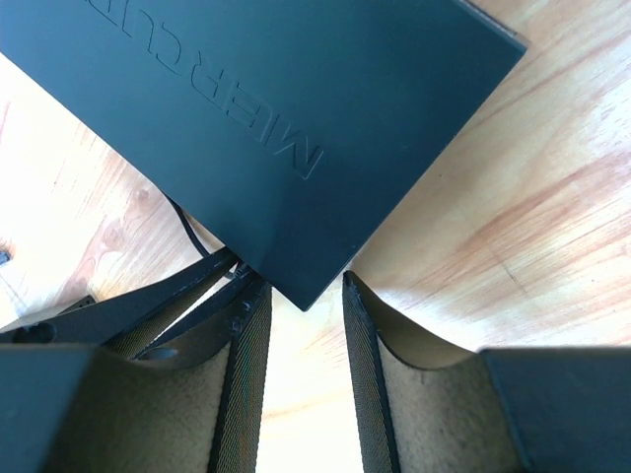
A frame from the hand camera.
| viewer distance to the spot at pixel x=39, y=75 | 5 inches |
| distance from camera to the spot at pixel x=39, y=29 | 5 inches |
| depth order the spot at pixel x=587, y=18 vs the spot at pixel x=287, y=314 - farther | The spot at pixel x=287, y=314 |
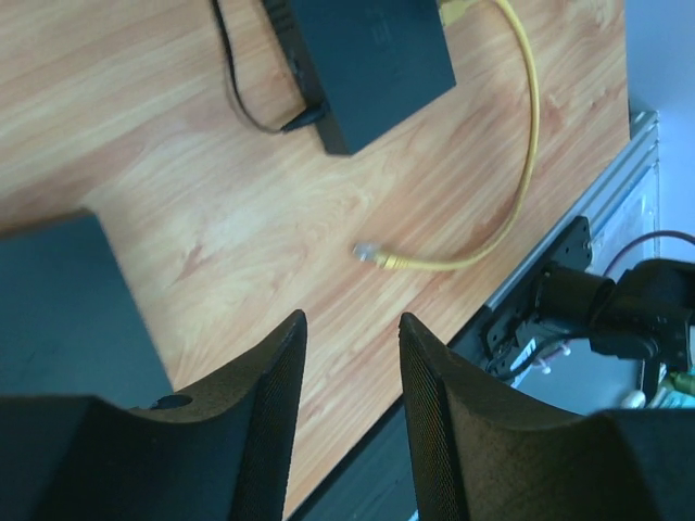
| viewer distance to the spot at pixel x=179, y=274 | 9 inches |
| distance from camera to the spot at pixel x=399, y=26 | 10 inches |
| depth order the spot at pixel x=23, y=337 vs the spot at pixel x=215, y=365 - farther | The spot at pixel x=215, y=365 |
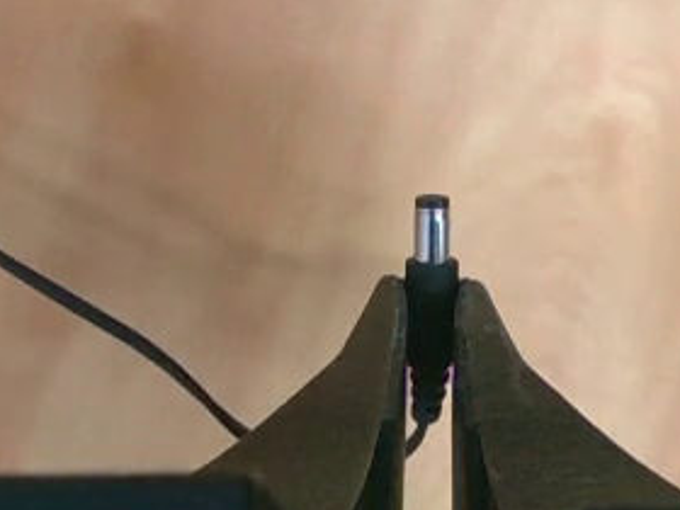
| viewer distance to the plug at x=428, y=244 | 5 inches |
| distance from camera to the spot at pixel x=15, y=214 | 7 inches |
